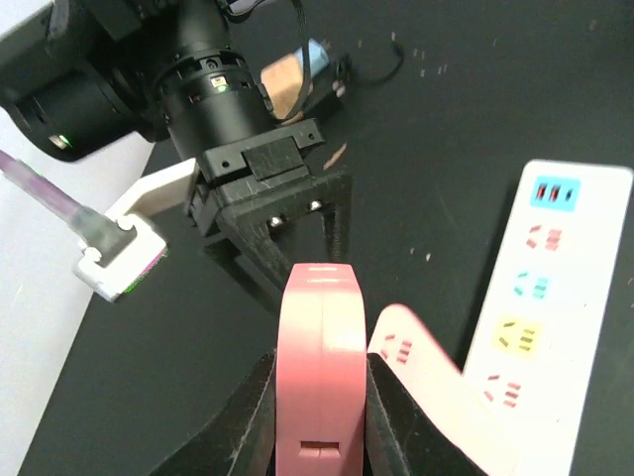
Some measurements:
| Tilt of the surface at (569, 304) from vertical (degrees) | 86 |
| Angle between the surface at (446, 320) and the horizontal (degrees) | 0 |
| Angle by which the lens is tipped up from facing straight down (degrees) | 36 |
